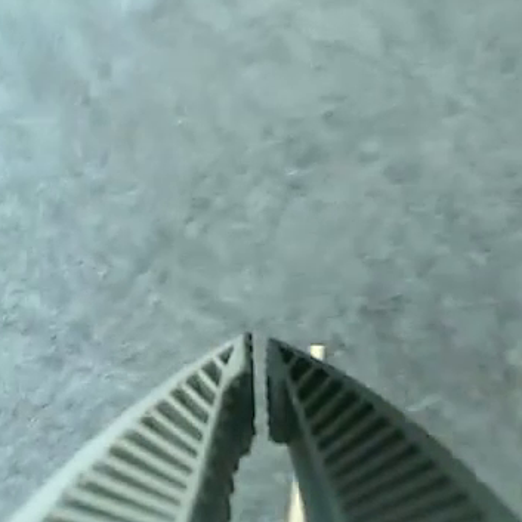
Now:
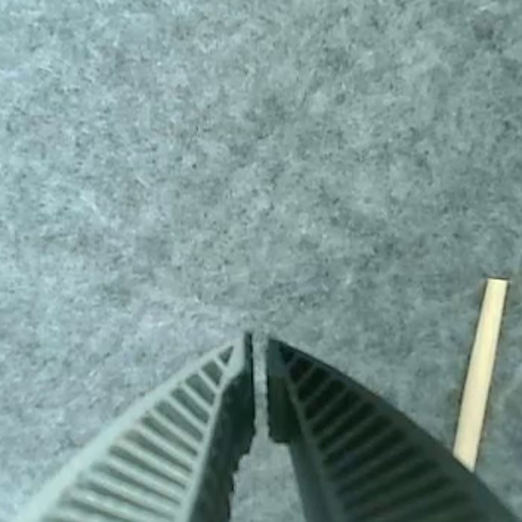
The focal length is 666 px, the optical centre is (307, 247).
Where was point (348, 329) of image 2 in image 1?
hidden
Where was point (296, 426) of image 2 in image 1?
on the gripper
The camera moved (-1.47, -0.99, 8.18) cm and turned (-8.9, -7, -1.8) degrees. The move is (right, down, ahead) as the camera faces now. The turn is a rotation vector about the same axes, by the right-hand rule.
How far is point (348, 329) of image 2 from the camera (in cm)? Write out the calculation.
Same point in image 1: hidden, so can't triangulate
Estimated depth ≈ 15.8 cm
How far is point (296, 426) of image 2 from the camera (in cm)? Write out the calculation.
Same point in image 1: it moves with the camera, so can't triangulate
Estimated depth ≈ 10.9 cm
